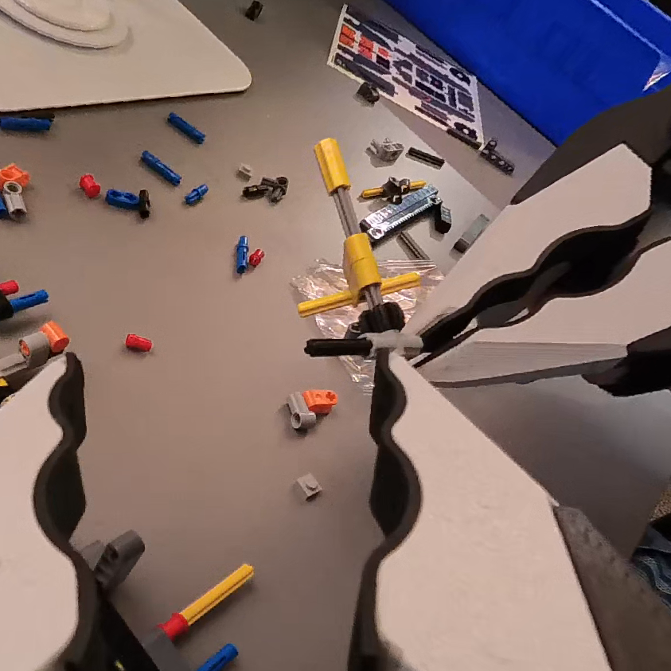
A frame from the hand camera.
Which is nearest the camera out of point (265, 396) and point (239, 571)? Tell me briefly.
Should be point (239, 571).

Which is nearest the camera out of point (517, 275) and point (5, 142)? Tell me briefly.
Should be point (517, 275).

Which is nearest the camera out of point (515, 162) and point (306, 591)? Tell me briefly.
Should be point (306, 591).

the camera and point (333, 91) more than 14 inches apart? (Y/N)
Y

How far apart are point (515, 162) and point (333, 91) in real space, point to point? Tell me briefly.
roughly 7.1 inches

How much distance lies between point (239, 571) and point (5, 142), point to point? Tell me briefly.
Estimated: 9.0 inches.

